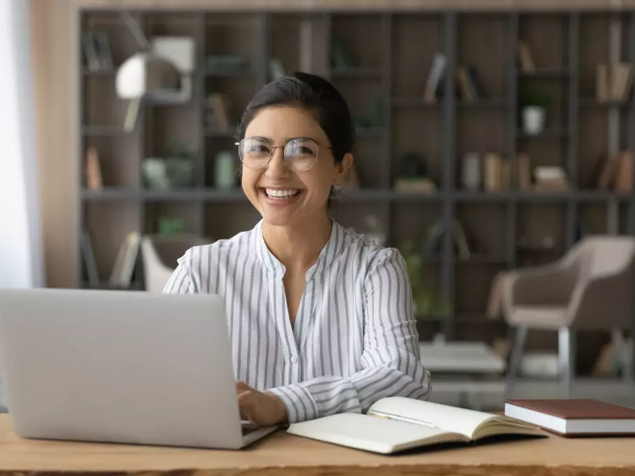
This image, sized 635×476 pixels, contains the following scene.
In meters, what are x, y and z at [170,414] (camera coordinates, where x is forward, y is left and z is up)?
(1.24, 0.19, -0.22)

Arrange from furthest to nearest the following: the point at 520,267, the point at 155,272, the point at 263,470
the point at 520,267, the point at 155,272, the point at 263,470

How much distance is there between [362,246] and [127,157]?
505 centimetres

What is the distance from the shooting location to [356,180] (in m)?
6.65

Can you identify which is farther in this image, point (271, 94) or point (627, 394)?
point (627, 394)

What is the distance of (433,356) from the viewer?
4799 mm

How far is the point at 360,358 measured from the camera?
6.00ft

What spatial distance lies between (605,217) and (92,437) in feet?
19.7

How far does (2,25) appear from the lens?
5209mm

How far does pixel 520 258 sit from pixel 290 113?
17.3 feet

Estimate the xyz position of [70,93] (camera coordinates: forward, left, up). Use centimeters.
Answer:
(670, 170, 100)

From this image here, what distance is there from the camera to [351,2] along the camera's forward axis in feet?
21.9

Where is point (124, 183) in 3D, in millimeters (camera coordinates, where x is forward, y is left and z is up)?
(6739, 1338, 381)

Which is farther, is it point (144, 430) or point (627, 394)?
point (627, 394)

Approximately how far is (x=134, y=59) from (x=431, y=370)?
230cm

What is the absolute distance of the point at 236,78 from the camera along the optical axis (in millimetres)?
6702

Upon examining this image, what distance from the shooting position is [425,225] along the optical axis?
22.3ft

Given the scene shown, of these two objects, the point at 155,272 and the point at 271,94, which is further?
the point at 155,272

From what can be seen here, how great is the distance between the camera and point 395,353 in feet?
5.56

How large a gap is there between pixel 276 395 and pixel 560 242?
5.68 meters

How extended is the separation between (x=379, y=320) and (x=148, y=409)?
638mm

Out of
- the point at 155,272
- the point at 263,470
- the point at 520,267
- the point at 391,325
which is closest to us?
the point at 263,470

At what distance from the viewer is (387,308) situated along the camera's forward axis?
1.79m
